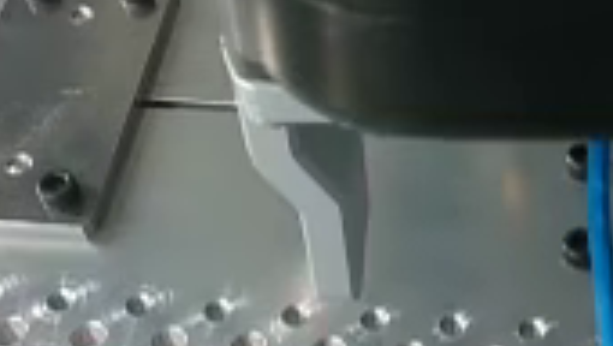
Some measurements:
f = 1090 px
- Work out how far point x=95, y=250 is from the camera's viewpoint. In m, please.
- Around 0.301 m
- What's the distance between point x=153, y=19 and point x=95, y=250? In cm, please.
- Around 8.4 cm
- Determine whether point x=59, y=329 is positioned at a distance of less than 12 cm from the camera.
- No
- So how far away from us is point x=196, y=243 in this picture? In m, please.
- Around 0.299 m
